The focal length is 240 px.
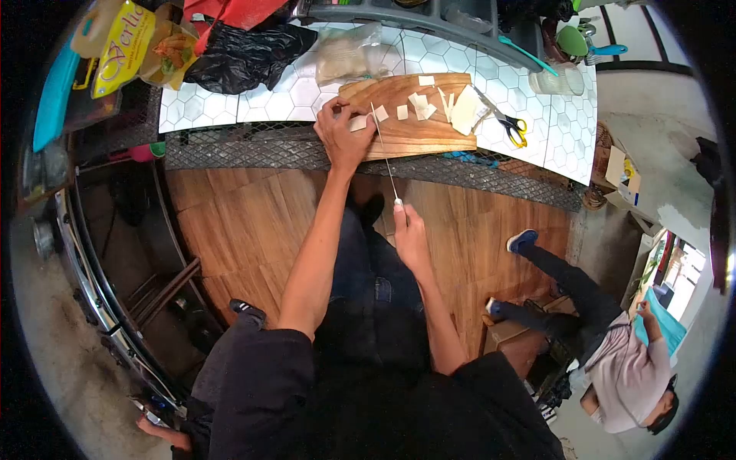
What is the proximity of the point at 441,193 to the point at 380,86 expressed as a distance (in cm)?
96.5

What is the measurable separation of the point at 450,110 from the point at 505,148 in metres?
0.17

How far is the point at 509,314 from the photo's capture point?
1458 millimetres

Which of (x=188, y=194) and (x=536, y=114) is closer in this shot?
(x=536, y=114)

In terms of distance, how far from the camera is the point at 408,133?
422 millimetres

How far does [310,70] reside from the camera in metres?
0.38

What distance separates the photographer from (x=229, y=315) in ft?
4.95

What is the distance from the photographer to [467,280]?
4.931 ft

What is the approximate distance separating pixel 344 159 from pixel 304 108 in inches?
5.80

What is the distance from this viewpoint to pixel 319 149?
1.473 ft

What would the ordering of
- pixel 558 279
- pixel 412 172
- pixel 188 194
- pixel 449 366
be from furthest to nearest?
pixel 558 279, pixel 188 194, pixel 412 172, pixel 449 366

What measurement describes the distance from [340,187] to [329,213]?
0.181 feet

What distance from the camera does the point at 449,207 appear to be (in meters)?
1.31

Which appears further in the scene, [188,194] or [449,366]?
[188,194]

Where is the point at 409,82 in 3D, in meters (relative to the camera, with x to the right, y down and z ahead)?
(0.076, -0.292, 0.380)

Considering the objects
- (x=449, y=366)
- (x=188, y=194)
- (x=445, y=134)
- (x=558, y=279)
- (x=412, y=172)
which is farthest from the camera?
(x=558, y=279)

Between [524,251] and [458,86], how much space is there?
1456mm

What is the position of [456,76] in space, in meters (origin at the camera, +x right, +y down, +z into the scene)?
(0.175, -0.317, 0.373)

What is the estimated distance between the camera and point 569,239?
148.5 centimetres

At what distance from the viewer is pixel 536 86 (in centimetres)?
39.1

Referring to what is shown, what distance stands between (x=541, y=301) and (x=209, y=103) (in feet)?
7.91

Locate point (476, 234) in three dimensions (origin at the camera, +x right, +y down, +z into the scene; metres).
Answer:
(0.681, 0.004, 1.392)
